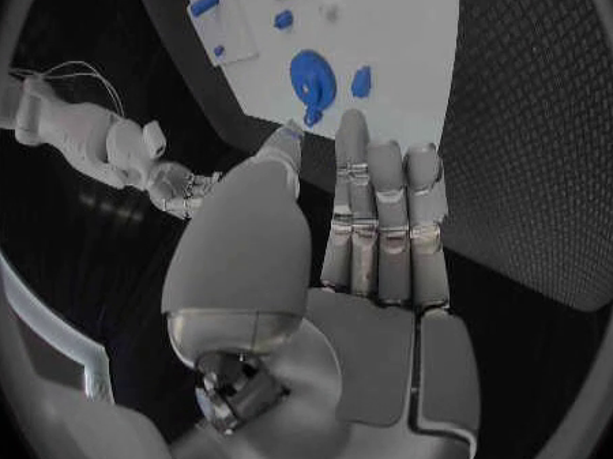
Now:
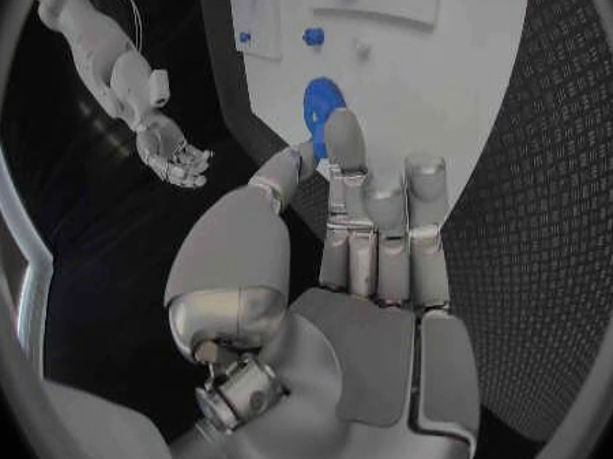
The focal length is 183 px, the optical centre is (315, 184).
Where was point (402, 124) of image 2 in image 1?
[383, 59]
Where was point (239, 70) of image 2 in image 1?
[221, 83]
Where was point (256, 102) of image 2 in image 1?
[246, 103]
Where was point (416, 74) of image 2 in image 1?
[381, 12]
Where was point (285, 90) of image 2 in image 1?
[271, 79]
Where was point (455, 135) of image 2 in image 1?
[430, 48]
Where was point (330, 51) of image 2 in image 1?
[301, 25]
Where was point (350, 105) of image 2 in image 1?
[334, 63]
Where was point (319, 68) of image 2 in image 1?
[296, 45]
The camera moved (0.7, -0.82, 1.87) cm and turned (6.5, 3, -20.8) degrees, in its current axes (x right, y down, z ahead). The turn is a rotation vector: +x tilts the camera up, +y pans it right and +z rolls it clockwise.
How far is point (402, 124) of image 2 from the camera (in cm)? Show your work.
Same point in image 1: (383, 59)
Lens distortion: too large to triangulate
Depth by eye ≈ 13.2 cm
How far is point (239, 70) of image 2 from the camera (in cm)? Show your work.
Same point in image 1: (221, 83)
Lens distortion: too large to triangulate
Depth by eye ≈ 35.2 cm
